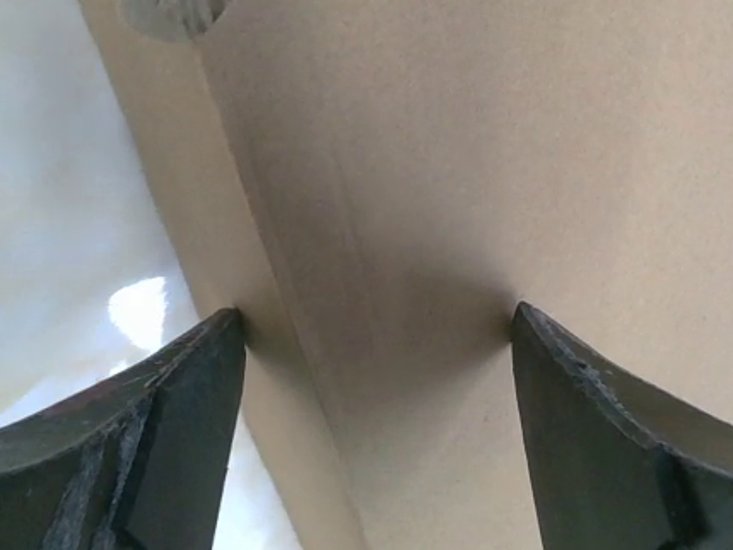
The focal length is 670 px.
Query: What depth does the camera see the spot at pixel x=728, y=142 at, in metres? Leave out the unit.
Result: 0.162
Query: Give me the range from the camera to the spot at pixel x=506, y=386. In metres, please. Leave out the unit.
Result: 0.149
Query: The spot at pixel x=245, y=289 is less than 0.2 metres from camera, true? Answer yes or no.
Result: yes
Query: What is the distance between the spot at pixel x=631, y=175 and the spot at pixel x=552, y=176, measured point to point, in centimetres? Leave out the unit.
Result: 2.5
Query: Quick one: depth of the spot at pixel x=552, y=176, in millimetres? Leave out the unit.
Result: 134
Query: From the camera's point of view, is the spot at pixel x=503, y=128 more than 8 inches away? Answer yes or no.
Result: no
